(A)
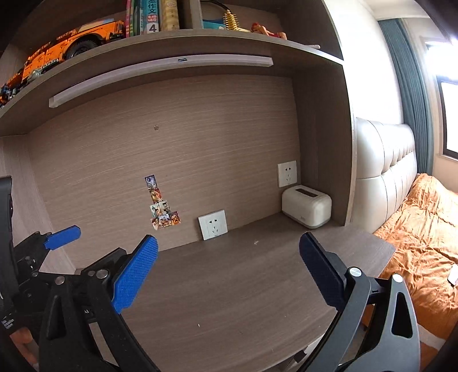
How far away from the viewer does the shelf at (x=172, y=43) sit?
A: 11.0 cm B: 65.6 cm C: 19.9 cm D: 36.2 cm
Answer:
C
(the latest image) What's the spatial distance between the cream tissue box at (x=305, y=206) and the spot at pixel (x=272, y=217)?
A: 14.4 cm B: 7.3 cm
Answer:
A
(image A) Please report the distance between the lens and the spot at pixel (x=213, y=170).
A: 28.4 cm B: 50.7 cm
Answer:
B
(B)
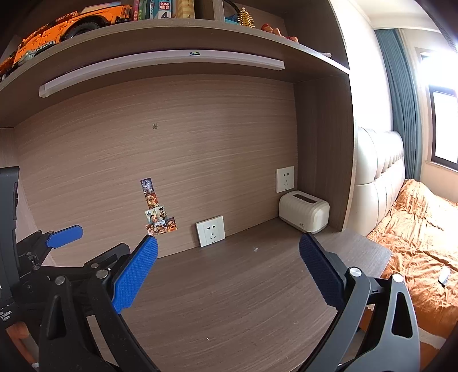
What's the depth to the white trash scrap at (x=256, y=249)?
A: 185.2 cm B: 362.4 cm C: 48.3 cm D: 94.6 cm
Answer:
C
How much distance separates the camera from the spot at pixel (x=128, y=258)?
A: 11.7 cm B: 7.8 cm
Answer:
B
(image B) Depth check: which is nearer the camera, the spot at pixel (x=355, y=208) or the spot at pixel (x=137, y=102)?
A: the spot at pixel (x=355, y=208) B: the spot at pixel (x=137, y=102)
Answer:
B
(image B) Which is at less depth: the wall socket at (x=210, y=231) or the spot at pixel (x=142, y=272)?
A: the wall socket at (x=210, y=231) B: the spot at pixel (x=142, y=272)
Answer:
B
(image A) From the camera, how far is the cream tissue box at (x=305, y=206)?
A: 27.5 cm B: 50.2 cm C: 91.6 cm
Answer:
B
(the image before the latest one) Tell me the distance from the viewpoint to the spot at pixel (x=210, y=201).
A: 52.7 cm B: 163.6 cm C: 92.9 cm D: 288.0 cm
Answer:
A
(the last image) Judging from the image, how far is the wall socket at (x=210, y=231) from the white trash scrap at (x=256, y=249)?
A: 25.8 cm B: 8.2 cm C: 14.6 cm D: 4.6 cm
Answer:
C
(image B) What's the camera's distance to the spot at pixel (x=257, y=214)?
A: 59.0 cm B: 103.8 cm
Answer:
A
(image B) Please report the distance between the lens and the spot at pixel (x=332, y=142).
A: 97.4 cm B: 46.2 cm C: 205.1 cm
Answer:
B
